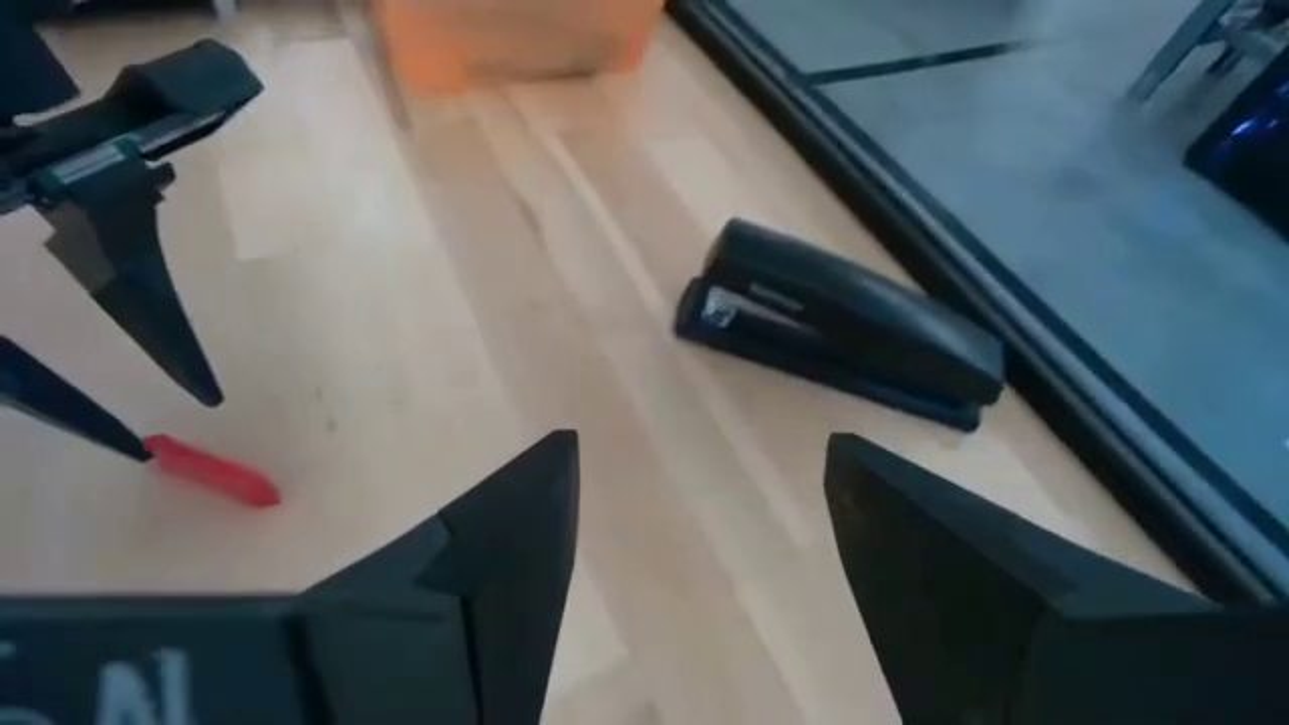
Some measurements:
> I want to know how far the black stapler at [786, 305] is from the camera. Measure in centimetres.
29.5 cm
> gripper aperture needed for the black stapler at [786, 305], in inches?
2.2 in
